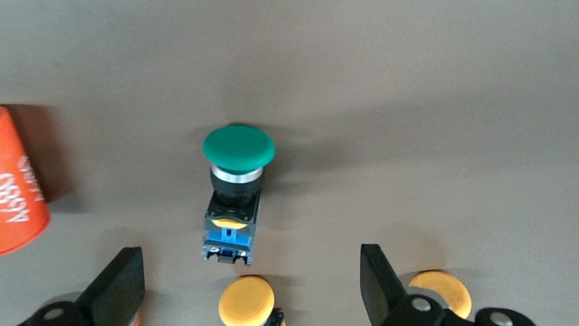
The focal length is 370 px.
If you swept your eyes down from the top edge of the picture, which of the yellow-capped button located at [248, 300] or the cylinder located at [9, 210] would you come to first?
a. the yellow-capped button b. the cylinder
b
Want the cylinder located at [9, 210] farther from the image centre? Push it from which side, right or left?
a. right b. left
a
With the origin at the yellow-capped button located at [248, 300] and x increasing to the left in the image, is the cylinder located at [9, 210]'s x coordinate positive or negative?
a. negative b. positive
b
